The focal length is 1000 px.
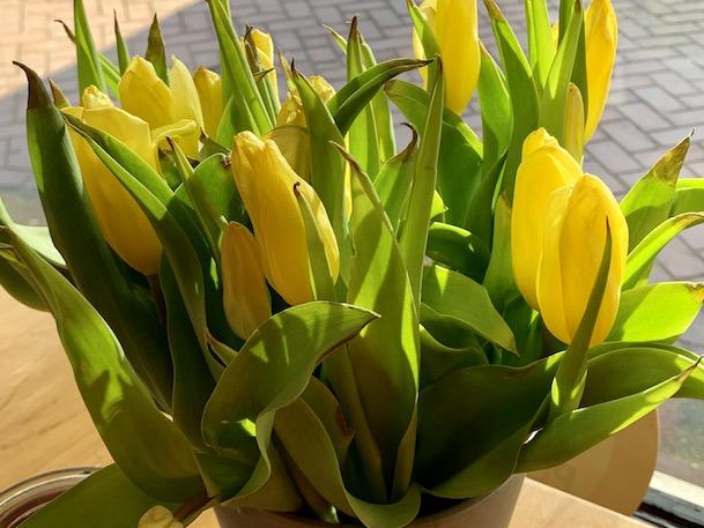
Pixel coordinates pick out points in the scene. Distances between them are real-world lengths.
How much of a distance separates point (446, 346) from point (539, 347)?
47 mm

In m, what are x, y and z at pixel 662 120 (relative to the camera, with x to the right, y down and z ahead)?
(0.72, -0.33, 2.32)

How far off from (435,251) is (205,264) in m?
0.11

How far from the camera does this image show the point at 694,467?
1.38m

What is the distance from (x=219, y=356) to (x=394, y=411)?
0.24 feet

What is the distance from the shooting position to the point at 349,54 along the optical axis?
449mm

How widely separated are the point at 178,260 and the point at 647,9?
2771mm

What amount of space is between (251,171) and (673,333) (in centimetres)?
18

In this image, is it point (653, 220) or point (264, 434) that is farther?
point (653, 220)

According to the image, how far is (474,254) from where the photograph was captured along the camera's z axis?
1.49ft

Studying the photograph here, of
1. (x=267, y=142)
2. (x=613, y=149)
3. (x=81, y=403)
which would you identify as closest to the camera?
(x=267, y=142)

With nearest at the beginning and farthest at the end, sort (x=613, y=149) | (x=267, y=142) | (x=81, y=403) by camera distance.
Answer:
(x=267, y=142), (x=81, y=403), (x=613, y=149)

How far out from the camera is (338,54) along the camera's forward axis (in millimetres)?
2713

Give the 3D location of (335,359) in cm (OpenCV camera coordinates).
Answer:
(-1, 4, 37)

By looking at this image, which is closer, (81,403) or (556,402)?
(556,402)

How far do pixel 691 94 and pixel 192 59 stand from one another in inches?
52.5

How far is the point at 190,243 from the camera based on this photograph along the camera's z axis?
37 cm

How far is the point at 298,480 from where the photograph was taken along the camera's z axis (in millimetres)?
389

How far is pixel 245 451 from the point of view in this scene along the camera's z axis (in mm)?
382

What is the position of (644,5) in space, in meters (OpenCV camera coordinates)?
(0.85, -0.75, 2.91)

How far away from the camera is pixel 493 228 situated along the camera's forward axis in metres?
0.46

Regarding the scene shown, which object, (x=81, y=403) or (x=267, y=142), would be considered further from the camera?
(x=81, y=403)

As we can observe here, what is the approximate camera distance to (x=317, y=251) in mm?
343
